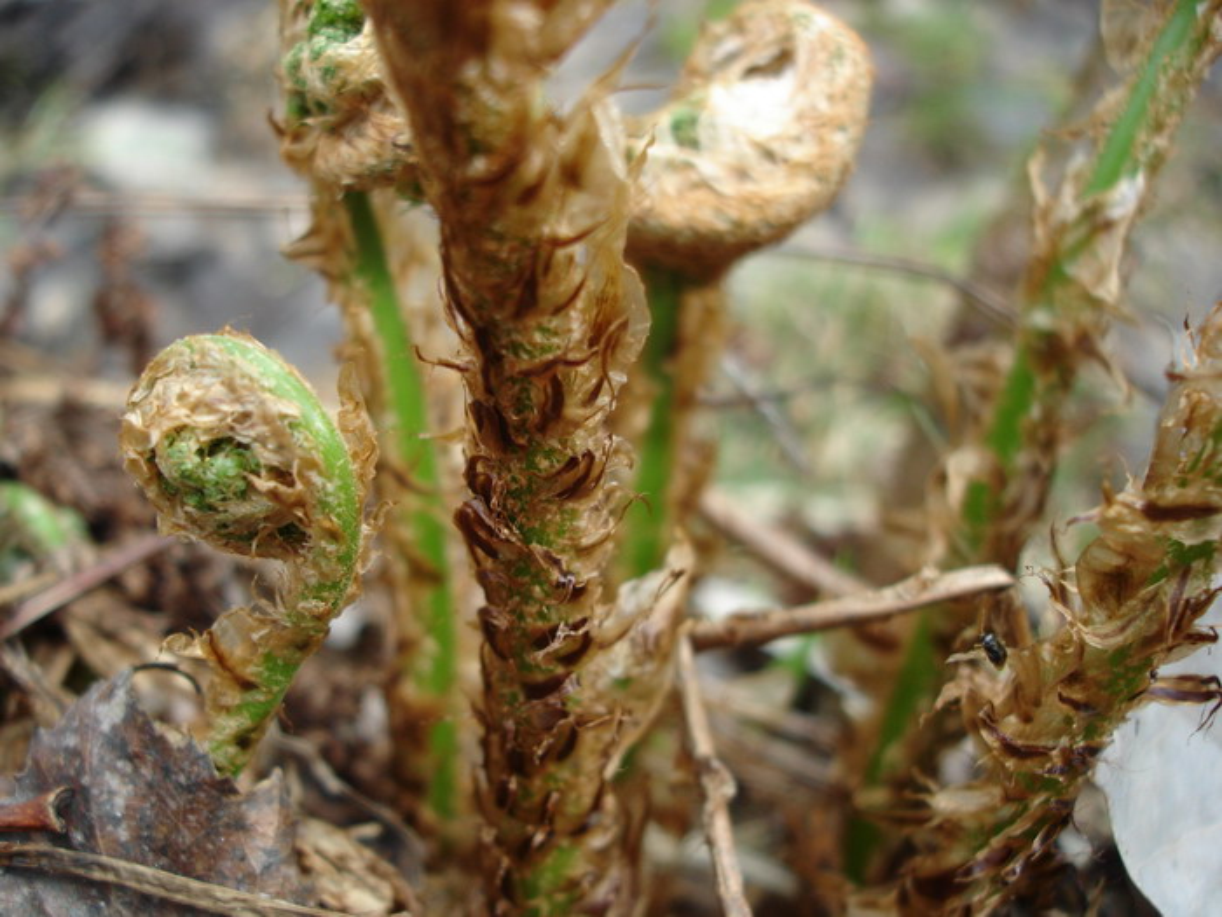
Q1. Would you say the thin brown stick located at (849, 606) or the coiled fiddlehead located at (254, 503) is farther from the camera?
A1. The thin brown stick.

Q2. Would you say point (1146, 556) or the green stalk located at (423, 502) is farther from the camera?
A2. The green stalk located at (423, 502).

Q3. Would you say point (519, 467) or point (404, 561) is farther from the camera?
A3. Point (404, 561).

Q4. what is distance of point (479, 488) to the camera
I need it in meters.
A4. About 0.212 m.

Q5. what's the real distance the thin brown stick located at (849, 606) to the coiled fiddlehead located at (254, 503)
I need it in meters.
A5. About 0.104 m.

